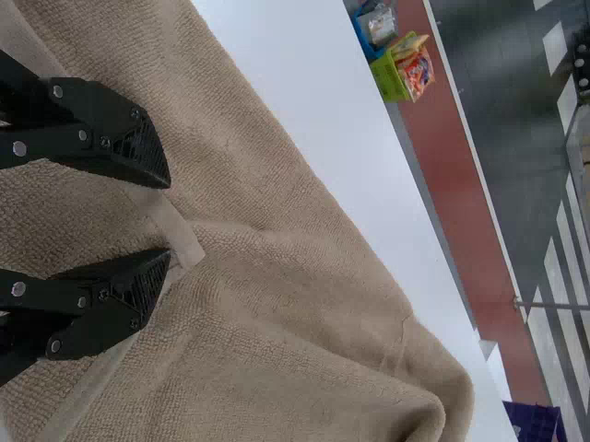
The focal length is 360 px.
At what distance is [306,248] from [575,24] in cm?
983.0

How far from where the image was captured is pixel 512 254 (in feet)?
10.305

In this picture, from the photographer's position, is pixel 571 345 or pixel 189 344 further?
pixel 571 345

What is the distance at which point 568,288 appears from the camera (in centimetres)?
440.2

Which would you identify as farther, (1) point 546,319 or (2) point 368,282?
(1) point 546,319

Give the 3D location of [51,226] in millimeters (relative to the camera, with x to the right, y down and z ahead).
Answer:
(-115, 5, 169)

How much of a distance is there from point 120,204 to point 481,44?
3.816 m

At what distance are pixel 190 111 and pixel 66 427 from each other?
0.177 metres

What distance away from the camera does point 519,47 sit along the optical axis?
410.2cm

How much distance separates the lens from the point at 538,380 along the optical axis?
3276 millimetres

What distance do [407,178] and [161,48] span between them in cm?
29.5

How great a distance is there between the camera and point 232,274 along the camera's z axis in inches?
8.86

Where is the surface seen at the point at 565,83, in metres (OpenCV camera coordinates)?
(4.431, -2.197, 5.853)

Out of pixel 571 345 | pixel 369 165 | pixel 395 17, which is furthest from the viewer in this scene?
pixel 571 345

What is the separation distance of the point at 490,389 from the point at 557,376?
4.280m

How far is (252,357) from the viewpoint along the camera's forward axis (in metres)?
0.224

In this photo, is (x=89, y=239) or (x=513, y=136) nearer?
(x=89, y=239)

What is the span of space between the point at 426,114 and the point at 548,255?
2790mm

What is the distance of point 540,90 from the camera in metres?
4.587

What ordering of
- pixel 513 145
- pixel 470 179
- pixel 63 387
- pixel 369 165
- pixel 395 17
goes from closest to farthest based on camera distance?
1. pixel 63 387
2. pixel 369 165
3. pixel 395 17
4. pixel 470 179
5. pixel 513 145

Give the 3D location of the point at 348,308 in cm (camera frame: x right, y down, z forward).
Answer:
(4.5, 7.4, 29.6)

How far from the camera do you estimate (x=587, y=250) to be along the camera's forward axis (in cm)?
557.0

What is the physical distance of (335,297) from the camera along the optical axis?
0.931 feet
